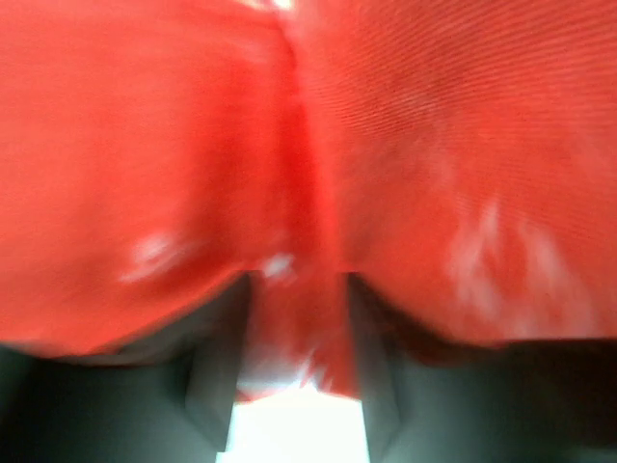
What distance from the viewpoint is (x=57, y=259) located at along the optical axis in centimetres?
12.3

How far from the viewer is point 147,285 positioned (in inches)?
5.25

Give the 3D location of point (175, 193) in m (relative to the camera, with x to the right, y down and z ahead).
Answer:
(-0.048, -0.015, 0.134)

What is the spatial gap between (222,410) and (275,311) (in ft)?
0.140

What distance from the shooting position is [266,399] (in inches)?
5.77

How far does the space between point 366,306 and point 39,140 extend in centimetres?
12.0

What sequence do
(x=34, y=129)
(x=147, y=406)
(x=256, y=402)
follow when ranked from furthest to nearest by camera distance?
(x=256, y=402) > (x=34, y=129) > (x=147, y=406)

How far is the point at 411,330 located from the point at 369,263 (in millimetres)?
55

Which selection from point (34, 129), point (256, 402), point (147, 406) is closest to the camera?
point (147, 406)

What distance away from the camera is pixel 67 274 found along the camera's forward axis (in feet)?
0.408

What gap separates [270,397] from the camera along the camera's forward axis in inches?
5.78

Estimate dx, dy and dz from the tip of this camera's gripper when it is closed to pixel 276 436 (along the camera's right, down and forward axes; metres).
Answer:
(-0.008, 0.063, 0.000)

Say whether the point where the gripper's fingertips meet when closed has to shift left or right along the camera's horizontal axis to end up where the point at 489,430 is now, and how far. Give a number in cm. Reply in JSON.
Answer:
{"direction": "right", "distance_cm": 2.6}

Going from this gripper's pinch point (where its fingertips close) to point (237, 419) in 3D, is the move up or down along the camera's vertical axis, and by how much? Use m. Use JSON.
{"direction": "down", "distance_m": 0.055}

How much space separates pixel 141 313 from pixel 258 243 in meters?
0.049

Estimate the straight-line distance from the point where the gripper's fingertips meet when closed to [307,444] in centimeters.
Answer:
6.8

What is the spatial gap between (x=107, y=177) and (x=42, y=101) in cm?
3.4

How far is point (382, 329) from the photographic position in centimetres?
8.9

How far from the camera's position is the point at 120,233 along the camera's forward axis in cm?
13.0

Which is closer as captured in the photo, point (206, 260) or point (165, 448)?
point (165, 448)

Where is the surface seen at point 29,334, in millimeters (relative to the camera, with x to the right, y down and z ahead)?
(-91, 31, 120)

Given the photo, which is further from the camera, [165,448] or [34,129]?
[34,129]

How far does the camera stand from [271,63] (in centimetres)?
13.8

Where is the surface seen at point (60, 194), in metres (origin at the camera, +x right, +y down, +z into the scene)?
(-0.084, -0.014, 0.124)

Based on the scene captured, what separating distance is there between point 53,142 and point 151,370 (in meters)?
0.102

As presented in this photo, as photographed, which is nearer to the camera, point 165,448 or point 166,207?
point 165,448

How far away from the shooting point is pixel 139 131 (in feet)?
0.439
